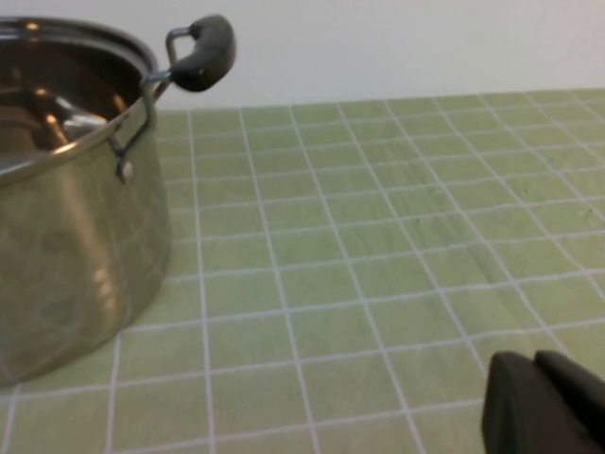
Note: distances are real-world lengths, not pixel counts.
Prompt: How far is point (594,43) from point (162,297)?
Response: 0.491 m

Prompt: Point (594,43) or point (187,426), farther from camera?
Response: point (594,43)

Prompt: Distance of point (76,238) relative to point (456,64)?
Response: 0.420 m

